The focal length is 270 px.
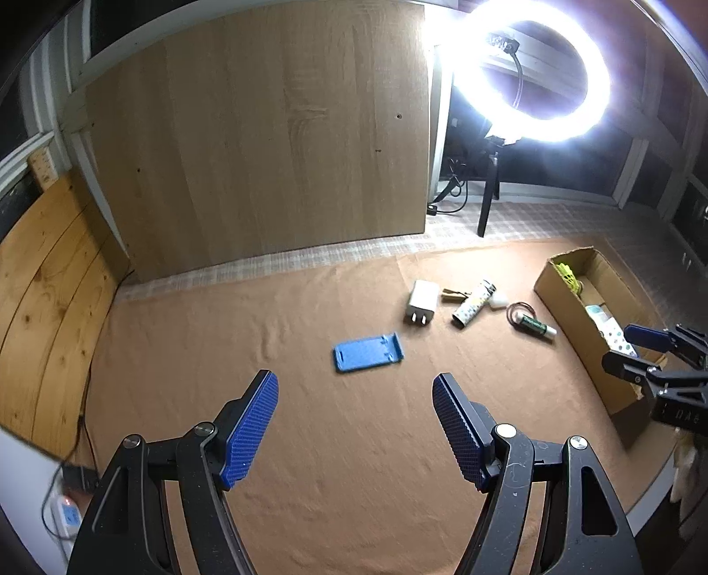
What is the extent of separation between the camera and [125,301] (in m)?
0.40

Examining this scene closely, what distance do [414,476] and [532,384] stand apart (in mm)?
184

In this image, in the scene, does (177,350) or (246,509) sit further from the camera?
(177,350)

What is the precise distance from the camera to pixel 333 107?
330 millimetres

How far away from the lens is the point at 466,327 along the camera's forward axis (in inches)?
13.44

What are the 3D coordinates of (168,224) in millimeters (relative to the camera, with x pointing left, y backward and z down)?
(329, -396, -134)

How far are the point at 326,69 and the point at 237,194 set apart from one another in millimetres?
241

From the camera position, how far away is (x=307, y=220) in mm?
440

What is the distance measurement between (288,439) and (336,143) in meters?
0.40

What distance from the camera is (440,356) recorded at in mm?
316

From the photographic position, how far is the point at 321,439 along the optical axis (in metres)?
0.26

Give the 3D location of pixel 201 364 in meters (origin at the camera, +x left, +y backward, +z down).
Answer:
(0.201, -0.317, 0.085)

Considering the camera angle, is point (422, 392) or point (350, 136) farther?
point (350, 136)

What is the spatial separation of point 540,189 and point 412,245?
50.4 centimetres

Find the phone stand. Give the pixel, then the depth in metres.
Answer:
(368,353), 0.320 metres

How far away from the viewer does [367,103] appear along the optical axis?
33.1 centimetres

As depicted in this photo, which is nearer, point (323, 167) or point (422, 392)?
point (422, 392)

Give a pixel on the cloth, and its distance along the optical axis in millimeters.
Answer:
(354, 442), 256 millimeters

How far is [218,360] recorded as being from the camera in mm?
320
